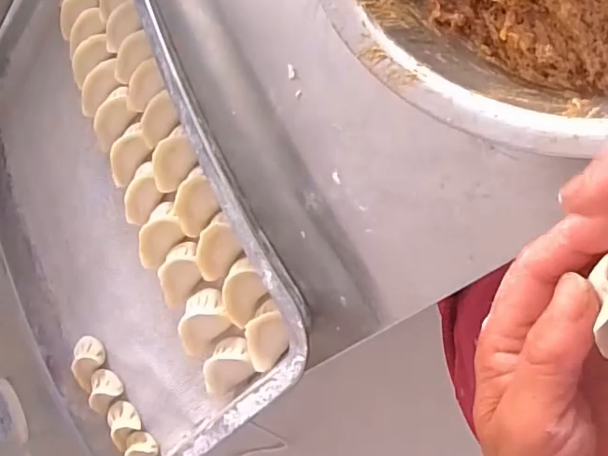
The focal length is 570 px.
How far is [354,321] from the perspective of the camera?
1.161ft

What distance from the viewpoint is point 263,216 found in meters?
0.388

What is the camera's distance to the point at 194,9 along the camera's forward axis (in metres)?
0.432

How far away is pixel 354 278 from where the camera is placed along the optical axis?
0.352 m
